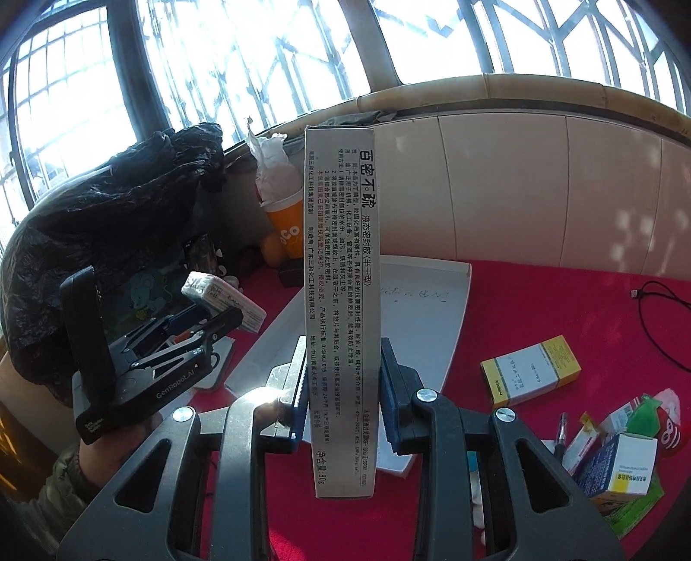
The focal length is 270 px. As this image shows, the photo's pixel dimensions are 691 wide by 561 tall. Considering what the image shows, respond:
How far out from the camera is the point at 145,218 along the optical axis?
15.42 inches

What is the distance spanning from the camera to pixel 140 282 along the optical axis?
1.516 ft

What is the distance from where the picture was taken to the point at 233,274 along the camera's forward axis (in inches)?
21.93

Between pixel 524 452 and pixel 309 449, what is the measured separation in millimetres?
264

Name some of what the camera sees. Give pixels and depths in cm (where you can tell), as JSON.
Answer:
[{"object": "yellow box", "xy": [529, 371], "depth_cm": 22.1}, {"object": "long silver Liquid Seal box", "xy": [341, 281], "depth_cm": 9.1}, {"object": "black bag", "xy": [108, 225]}]

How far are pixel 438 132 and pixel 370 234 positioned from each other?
343mm

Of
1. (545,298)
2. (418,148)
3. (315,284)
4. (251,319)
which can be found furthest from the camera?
(418,148)

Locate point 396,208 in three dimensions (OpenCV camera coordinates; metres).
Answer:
(0.095, -0.130, 0.450)

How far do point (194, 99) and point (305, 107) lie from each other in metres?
0.511

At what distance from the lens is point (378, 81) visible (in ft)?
1.357

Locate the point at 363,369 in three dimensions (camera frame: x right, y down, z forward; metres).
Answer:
(0.008, 0.032, 0.092)

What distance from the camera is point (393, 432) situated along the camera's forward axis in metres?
0.067

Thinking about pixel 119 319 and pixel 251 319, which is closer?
pixel 251 319

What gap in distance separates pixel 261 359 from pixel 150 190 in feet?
1.201

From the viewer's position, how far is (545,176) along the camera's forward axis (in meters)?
0.282

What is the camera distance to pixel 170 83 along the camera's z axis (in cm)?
67.9

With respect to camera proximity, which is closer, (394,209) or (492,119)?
(492,119)

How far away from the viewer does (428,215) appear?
0.427m
